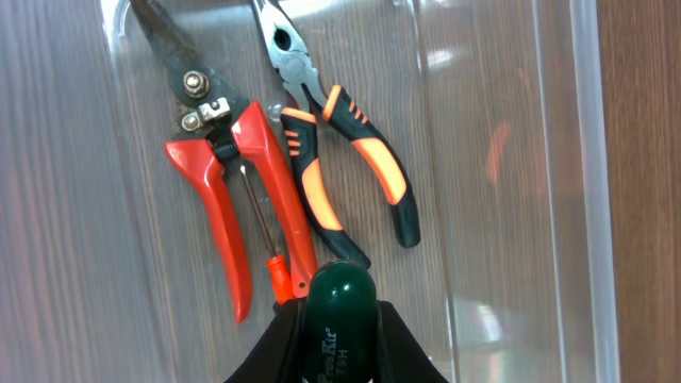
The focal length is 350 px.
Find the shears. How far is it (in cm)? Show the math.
Position in the image: (218, 212)
Edge pixels: (175, 166), (268, 127)
Span in pixels = √((268 - 175)² + (166 - 127)²) = 101 px
Physical span ≈ 4.9 cm
Depth = focal length × physical span / span in pixels = 350 × 4.9 / 101 = 17.0 cm
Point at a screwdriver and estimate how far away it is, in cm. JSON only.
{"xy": [341, 298], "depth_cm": 8.4}
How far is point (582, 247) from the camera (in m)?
0.21
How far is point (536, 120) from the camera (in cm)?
19.9
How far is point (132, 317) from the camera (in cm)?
18.5
